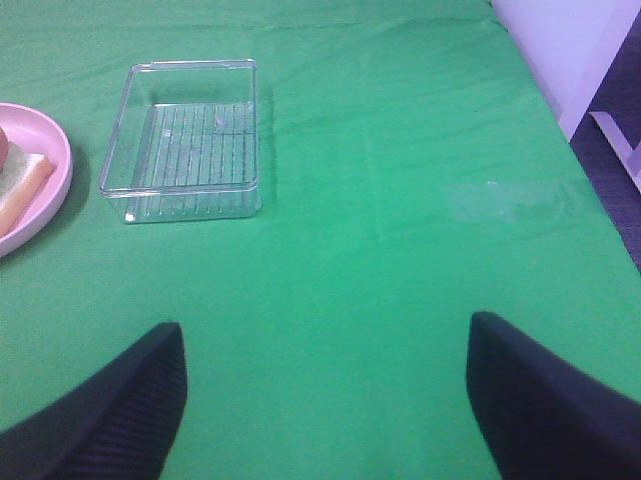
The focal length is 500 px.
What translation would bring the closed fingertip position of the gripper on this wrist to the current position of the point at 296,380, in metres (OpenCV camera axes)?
(-0.017, 0.084, 0.244)

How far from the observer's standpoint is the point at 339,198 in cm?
48.0

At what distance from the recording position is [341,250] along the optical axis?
0.440 meters

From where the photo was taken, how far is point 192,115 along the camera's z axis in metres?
0.554

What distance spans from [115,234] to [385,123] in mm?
300

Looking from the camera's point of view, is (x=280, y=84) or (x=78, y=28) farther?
(x=78, y=28)

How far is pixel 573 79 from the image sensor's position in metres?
0.583

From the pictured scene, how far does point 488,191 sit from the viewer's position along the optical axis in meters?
0.489

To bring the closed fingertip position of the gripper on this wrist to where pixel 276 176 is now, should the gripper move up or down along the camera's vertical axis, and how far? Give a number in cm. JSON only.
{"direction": "up", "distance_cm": 7.7}

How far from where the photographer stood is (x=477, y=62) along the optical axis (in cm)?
63.3

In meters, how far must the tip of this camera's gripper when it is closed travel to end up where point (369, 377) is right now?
0.262

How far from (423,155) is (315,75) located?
0.587 ft

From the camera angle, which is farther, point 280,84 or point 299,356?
point 280,84

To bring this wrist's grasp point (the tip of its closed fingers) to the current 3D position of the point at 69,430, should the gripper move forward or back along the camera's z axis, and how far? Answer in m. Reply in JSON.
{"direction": "back", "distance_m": 0.047}

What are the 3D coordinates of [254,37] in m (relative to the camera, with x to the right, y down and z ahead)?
(-0.086, -0.242, 0.659)

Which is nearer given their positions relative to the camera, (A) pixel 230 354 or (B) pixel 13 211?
(A) pixel 230 354

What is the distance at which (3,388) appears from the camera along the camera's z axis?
357 millimetres

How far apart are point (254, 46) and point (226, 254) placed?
32.9 centimetres

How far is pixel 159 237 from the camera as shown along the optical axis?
1.465 ft

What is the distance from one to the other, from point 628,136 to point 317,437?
160.0 cm

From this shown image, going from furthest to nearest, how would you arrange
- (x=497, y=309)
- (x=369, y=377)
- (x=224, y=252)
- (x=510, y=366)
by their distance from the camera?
(x=224, y=252) → (x=497, y=309) → (x=369, y=377) → (x=510, y=366)

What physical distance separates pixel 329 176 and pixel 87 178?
23.5 cm

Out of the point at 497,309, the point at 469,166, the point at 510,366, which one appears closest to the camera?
the point at 510,366

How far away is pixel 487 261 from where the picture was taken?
0.436m

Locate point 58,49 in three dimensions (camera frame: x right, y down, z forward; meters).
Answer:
(-0.326, -0.215, 0.630)

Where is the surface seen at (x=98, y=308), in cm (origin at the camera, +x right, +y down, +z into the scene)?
(-17.6, 6.9, 39.9)

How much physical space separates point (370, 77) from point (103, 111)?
12.12 inches
